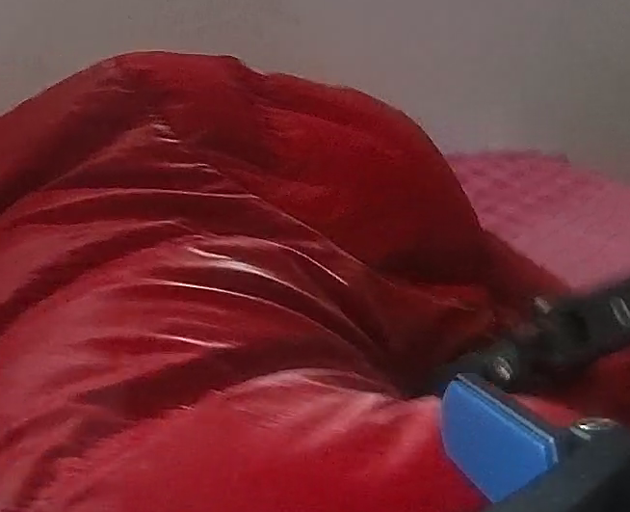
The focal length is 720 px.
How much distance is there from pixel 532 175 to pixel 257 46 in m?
0.29

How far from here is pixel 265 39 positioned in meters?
0.54

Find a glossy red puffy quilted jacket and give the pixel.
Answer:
(179, 296)

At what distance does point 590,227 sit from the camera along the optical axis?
0.57 meters

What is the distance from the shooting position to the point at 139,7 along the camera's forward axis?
489mm

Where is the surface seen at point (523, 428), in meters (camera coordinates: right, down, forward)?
(0.034, 0.028, 0.112)

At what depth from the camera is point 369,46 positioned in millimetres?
580

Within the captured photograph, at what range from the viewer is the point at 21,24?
45.5cm

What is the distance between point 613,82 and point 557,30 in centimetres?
10.6

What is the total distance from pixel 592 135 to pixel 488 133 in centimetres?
15.0

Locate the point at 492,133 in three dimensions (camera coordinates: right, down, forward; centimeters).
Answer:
(17.0, -11.3, 66.3)

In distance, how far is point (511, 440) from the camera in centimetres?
11.4

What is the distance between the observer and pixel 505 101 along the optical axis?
66.0 cm

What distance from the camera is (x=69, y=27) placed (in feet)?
1.55
